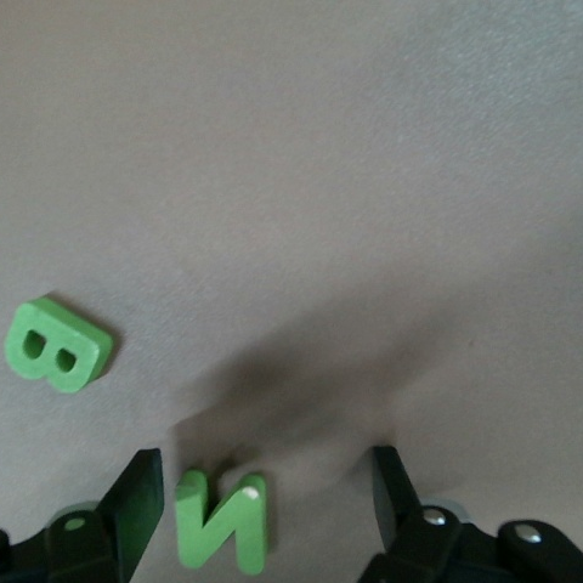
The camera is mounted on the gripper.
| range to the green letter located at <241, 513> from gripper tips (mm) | 18 |
